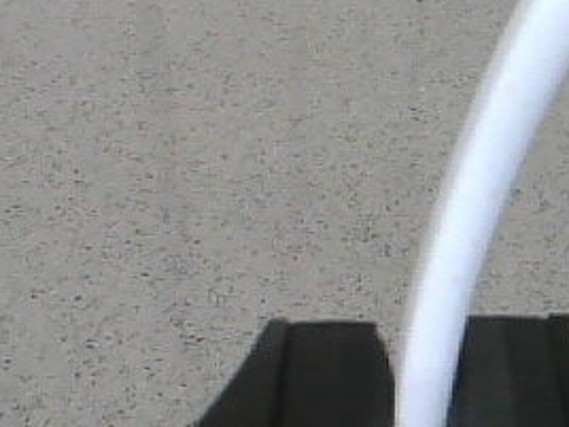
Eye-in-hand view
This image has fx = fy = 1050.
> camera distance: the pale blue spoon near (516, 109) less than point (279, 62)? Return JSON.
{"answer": true}
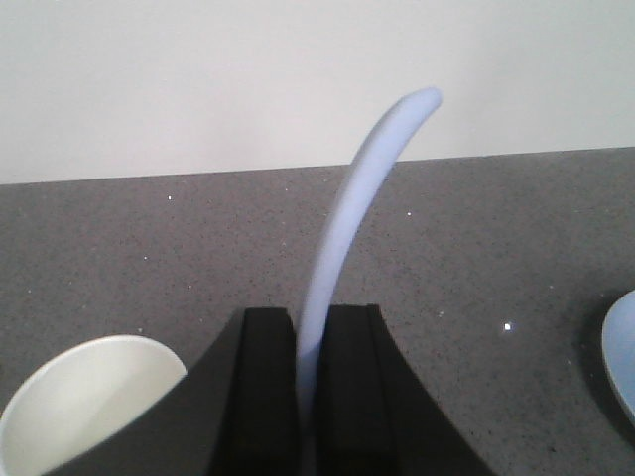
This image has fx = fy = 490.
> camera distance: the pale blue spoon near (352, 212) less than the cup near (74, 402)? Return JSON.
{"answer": true}
